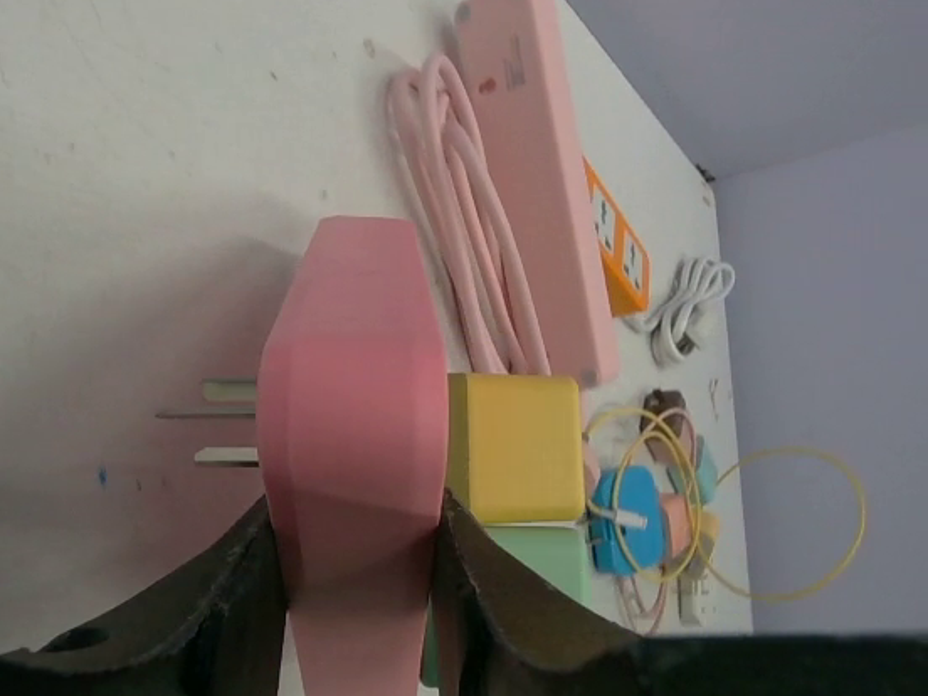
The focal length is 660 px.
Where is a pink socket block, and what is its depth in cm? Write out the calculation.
Location: (353, 454)
Opposite edges: (261, 469), (444, 469)
Apparent size = 444 - 261 = 183 px
Physical size ~ 3.0 cm
Distance = focal length * physical size / apparent size = 660 * 3.0 / 183 = 10.8 cm
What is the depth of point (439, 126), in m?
0.29
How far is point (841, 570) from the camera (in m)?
0.73
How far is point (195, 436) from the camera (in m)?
0.20
